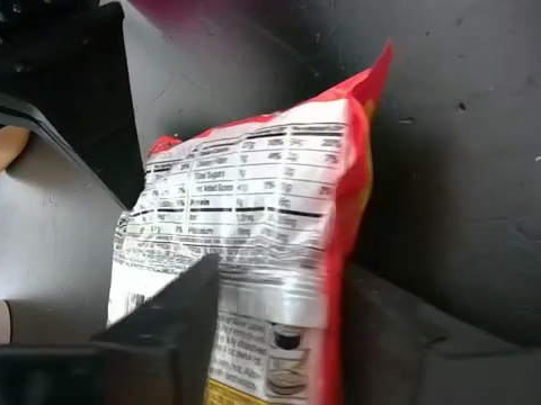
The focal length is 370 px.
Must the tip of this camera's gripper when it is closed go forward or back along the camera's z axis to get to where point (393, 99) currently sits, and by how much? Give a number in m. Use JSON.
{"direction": "forward", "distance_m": 0.021}

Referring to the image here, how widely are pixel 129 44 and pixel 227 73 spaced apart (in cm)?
13.6

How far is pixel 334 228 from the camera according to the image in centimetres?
9.3

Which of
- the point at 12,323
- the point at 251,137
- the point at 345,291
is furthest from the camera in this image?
the point at 12,323

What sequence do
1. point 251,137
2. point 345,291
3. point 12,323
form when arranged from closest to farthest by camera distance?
point 345,291 → point 251,137 → point 12,323

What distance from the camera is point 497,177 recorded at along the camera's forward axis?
10.6 centimetres

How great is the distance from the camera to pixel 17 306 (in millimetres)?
319

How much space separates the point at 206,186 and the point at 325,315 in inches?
2.23

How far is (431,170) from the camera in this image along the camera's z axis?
0.385ft

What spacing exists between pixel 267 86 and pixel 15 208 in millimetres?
364

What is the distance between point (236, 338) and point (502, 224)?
0.078 meters

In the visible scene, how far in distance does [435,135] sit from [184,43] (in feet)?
0.566

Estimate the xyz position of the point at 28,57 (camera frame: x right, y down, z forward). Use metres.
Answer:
(-0.083, -0.050, 0.118)

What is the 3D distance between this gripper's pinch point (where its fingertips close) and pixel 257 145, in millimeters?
38

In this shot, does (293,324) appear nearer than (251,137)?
Yes

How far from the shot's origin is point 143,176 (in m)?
0.153

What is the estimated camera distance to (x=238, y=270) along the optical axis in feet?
0.339

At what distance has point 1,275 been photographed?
1.211ft

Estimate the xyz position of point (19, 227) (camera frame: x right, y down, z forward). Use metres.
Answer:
(-0.267, 0.027, 0.364)

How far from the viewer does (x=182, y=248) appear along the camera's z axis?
0.120m

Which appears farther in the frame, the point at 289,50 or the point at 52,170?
the point at 52,170

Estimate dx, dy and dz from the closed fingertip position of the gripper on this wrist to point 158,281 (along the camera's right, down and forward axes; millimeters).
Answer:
(-40, 8, 16)

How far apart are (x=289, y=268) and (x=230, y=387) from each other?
0.129 ft

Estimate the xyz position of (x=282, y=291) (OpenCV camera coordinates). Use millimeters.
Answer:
(3, 23, 95)

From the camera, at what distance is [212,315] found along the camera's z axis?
9.3cm

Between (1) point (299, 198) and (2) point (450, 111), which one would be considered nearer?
(1) point (299, 198)

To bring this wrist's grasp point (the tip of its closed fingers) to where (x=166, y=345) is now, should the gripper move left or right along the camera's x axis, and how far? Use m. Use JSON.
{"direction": "left", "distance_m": 0.017}
